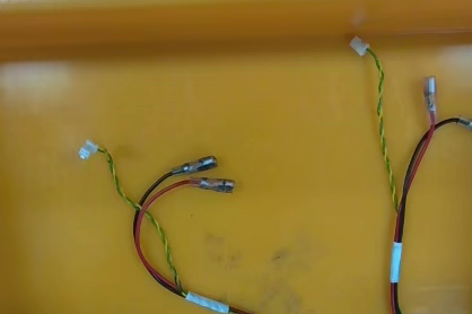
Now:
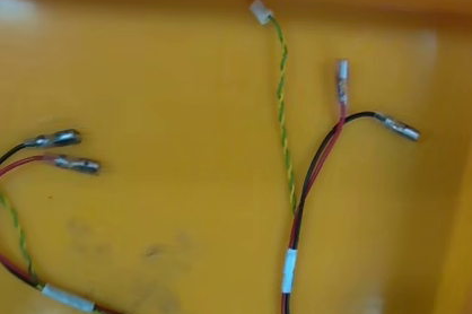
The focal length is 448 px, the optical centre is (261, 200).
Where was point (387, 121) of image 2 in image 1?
[471, 124]
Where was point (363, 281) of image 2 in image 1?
[460, 267]
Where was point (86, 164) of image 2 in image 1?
[224, 183]
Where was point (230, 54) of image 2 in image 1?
[336, 83]
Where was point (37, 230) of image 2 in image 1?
[182, 245]
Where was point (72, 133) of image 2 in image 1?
[212, 159]
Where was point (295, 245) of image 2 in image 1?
[400, 239]
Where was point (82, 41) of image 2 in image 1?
[217, 85]
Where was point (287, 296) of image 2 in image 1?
[395, 285]
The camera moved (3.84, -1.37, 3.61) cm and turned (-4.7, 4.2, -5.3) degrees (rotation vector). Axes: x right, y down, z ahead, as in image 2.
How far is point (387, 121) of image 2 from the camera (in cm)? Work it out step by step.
Same point in image 1: (471, 124)
Lens distortion: small
With the camera's turn undone = (471, 124) rotated by (4.7, -4.2, 5.3) degrees = (443, 107)
Disparity in x = 443 - 387 = 56 px
Pixels from centre = 443 - 261 = 182 px
Depth = (focal length × move right - pixels from centre × move ahead) / disparity = (448 × 3.84 - 182 × 3.61) / 56 = (1720.32 - 657.02) / 56 = 1063.3 / 56 = 19.0 cm
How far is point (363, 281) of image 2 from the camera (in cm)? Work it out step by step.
Same point in image 1: (460, 267)
Lens distortion: small
With the camera's turn undone = (460, 267) rotated by (4.7, -4.2, 5.3) degrees = (415, 244)
Disparity in x = 415 - 363 = 52 px
Pixels from centre = 415 - 261 = 154 px
Depth = (focal length × move right - pixels from centre × move ahead) / disparity = (448 × 3.84 - 154 × 3.61) / 52 = (1720.32 - 555.94) / 52 = 1164.38 / 52 = 22.4 cm
